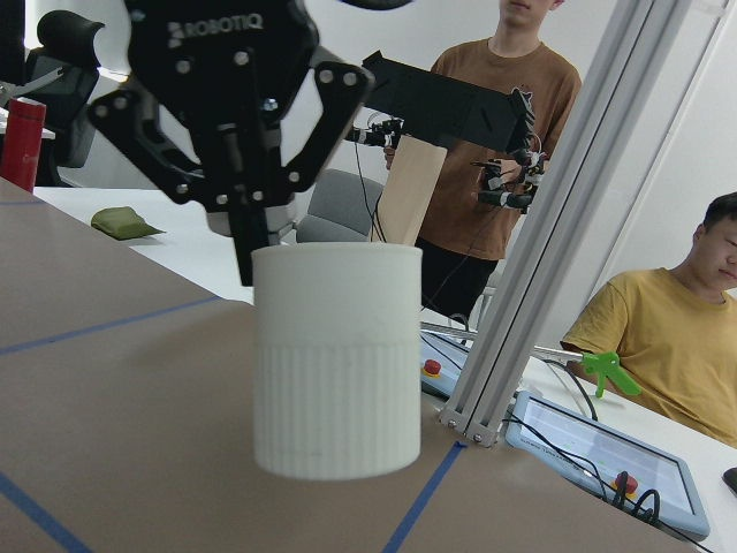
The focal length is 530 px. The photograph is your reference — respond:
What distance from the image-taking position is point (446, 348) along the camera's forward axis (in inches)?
42.29

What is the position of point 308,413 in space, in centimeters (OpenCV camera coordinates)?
(-2.5, 5.6, 21.5)

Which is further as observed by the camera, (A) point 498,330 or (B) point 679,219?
(B) point 679,219

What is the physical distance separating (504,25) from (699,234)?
0.89 m

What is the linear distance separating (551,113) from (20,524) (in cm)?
167.9

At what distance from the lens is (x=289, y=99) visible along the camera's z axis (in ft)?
0.74

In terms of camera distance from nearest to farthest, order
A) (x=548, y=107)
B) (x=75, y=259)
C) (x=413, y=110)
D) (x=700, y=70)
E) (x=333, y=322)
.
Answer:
(x=333, y=322) < (x=75, y=259) < (x=413, y=110) < (x=548, y=107) < (x=700, y=70)

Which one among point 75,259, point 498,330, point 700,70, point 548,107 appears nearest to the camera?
point 498,330

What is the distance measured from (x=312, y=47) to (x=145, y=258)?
703 millimetres

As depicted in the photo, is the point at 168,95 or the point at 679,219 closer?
the point at 168,95

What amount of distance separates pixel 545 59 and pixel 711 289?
0.85m

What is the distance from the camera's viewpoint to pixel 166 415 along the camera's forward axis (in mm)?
495

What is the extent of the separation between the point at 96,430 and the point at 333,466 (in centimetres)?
32.4

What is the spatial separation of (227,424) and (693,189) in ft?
7.38

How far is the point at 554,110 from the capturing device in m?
1.67

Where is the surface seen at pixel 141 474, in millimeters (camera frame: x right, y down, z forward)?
(-180, 157, 419)

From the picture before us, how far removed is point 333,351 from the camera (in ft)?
0.70

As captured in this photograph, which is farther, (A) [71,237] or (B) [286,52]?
(A) [71,237]

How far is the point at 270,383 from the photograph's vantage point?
224 mm

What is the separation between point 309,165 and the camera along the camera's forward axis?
228 mm

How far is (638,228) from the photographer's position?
2.27 m

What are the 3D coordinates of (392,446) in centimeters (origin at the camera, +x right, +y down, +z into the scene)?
(0.9, 7.1, 22.1)

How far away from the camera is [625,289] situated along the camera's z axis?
1531 millimetres
